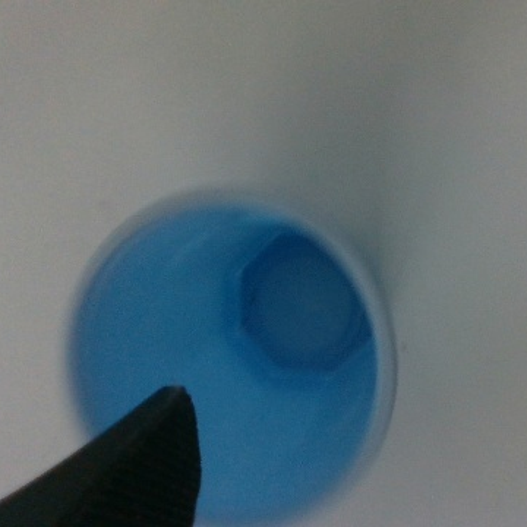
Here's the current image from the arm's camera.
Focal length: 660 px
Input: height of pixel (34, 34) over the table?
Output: 0.0 centimetres
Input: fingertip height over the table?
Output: 8.8 centimetres
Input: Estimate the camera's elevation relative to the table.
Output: 20.4 centimetres
